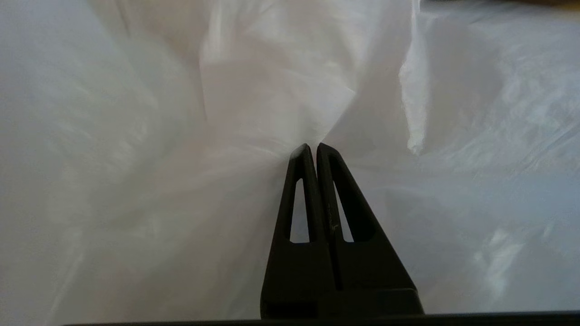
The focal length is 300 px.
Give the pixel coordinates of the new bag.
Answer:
[254, 104]

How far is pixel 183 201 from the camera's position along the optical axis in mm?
137
